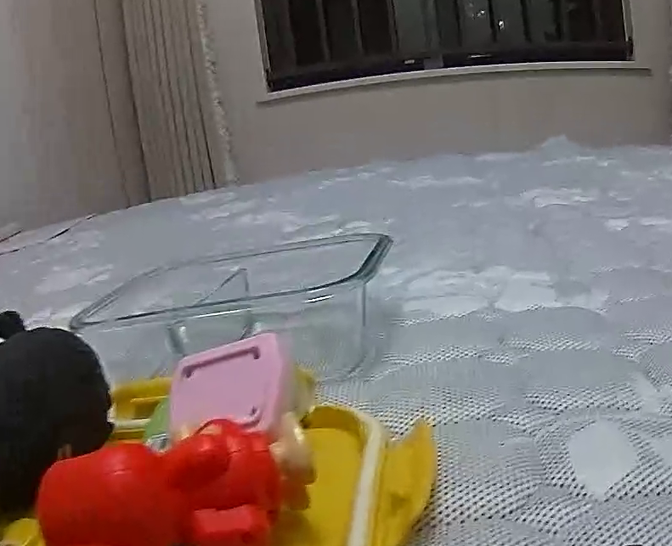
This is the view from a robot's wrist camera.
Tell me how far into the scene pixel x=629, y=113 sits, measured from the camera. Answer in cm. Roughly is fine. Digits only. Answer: 211
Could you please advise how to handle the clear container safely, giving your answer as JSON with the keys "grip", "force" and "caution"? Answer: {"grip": "hold a side wall or the rim securely", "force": "firm but gentle", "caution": "it looks like glass, so avoid knocking or dropping it"}
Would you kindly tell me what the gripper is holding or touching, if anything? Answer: No gripper is visible, so I can't tell.
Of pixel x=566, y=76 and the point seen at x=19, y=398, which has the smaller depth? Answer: point seen at x=19, y=398
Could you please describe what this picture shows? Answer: A clear, divided glass container stands on a surface covered with a white patterned cloth, behind a yellow lid-like tray with red, pink and black toy-like items on it, with a curtain and a dark window in the background.
